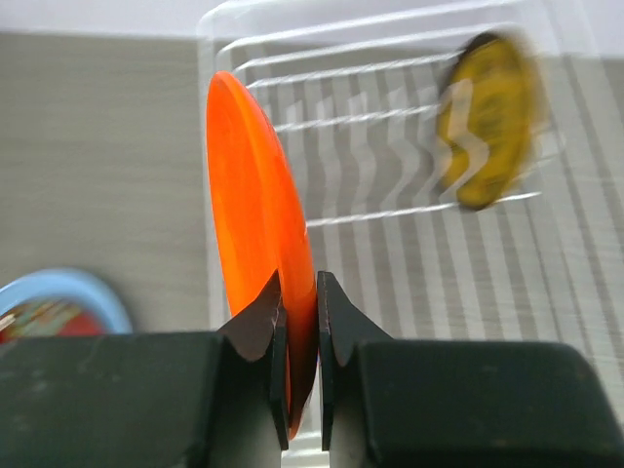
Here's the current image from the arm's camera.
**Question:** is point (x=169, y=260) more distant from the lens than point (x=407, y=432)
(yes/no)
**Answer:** yes

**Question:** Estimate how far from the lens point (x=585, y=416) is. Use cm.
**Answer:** approx. 3.0cm

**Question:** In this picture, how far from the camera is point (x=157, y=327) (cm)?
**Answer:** approx. 39.3cm

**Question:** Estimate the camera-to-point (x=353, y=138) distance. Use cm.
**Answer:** approx. 42.0cm

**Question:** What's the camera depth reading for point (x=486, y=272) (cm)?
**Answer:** approx. 36.9cm

